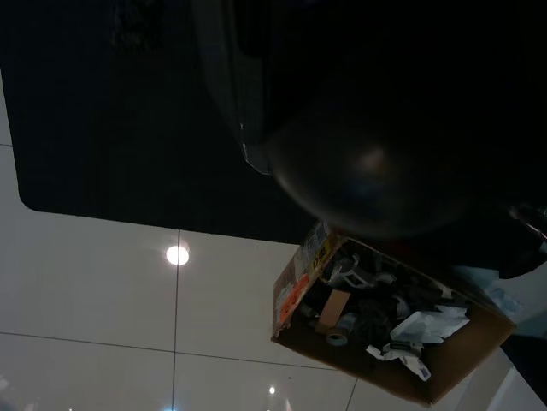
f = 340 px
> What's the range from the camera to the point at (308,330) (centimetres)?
77.1 cm
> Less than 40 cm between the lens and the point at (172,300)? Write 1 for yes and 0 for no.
0
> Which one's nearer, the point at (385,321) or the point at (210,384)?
the point at (385,321)
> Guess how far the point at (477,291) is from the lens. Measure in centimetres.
78.3 cm
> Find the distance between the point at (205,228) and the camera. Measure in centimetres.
76.7 cm
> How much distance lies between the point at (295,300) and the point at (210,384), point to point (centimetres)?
47.3 cm
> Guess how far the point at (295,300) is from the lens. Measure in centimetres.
67.8 cm
